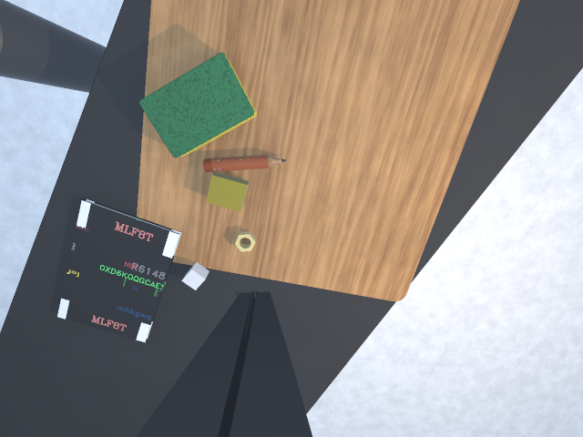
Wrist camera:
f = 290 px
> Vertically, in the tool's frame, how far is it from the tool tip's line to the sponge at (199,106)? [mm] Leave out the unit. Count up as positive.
+105
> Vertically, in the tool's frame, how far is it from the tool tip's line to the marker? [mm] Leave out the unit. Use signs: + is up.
+38
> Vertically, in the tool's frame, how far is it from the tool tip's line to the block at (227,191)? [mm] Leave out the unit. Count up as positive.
+2
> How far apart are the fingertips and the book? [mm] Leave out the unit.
358
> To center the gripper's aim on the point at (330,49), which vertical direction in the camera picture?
up
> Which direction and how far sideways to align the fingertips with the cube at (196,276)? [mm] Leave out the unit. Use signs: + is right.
-111
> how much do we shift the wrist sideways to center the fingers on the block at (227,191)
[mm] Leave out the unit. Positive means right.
-59
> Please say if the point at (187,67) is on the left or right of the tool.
left
